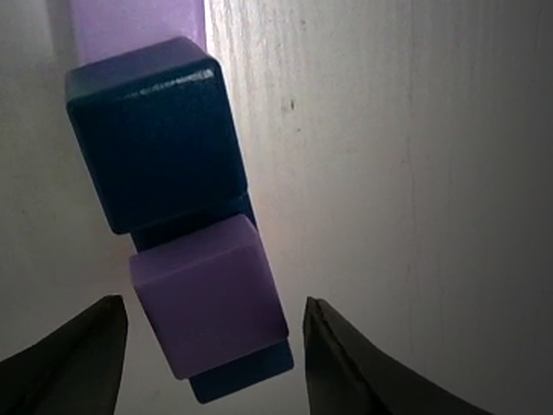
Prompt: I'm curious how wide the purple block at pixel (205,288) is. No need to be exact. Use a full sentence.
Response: The width of the purple block at pixel (205,288) is 29 mm.

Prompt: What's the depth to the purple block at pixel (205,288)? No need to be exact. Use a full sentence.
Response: The purple block at pixel (205,288) lies at roughly 132 mm from the camera.

